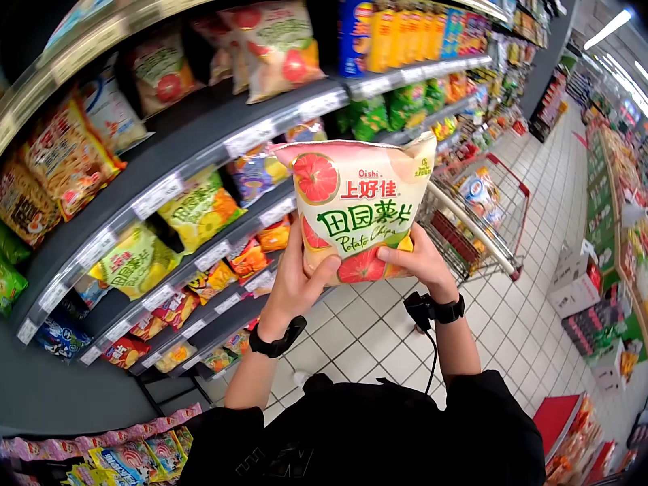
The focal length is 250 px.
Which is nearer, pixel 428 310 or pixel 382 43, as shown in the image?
pixel 428 310

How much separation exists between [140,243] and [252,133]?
28.9 cm

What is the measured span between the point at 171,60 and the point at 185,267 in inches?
19.26

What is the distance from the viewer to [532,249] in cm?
182.2

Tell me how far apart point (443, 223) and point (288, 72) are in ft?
2.975

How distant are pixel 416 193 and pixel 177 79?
1.802ft

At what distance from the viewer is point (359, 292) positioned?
1.605 m

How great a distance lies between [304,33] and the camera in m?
0.354

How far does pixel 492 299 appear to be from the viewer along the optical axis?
157.8 centimetres

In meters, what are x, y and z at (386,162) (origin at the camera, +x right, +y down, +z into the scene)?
(0.062, -0.080, 0.236)

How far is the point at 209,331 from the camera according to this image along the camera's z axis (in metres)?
0.907

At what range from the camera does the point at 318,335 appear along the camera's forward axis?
146.0cm

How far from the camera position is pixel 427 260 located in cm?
31.1

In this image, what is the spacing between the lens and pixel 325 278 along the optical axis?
11.93 inches

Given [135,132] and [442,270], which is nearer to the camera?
[442,270]

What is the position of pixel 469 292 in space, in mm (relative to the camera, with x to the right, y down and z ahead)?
(1057, 358, 1583)

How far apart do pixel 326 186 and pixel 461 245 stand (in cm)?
99.2

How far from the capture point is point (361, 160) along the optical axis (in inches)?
9.27

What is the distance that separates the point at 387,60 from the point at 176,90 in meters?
0.498

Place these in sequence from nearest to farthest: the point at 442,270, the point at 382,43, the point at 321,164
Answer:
1. the point at 321,164
2. the point at 442,270
3. the point at 382,43

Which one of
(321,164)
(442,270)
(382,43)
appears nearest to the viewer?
(321,164)

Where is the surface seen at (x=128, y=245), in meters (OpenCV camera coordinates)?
(-0.348, 0.005, 0.346)
